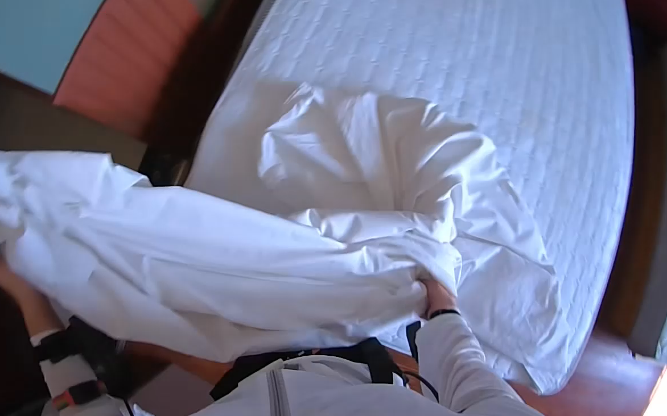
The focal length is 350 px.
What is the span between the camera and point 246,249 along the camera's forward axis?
1.751 feet

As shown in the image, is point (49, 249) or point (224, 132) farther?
point (224, 132)

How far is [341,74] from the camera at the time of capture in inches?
34.03

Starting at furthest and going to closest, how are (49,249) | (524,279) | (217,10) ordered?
(217,10) > (524,279) > (49,249)

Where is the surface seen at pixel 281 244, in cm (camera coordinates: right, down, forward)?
(-8.3, 5.9, 56.4)

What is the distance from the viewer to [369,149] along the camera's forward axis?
31.63 inches

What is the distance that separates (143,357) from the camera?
1233 mm

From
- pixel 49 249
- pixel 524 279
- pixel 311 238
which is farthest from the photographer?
pixel 524 279

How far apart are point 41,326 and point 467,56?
1103 millimetres

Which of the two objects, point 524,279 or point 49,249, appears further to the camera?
point 524,279

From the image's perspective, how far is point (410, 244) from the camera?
68.9 centimetres

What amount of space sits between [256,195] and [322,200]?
153 mm

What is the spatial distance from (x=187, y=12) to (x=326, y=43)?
0.429 meters

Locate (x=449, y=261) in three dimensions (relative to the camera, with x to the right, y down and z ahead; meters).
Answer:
(0.252, 0.116, 0.719)

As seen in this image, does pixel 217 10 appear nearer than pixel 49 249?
No

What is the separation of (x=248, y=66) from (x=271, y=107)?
13.7cm

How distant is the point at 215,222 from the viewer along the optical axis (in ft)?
1.683

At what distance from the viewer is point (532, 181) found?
865 millimetres

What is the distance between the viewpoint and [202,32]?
3.532 ft

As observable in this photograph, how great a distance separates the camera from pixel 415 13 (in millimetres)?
874

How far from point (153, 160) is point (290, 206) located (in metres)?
0.801

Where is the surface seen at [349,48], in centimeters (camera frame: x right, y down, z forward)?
(5.4, -42.3, 86.9)

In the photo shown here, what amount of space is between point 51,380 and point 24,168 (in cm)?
27.0
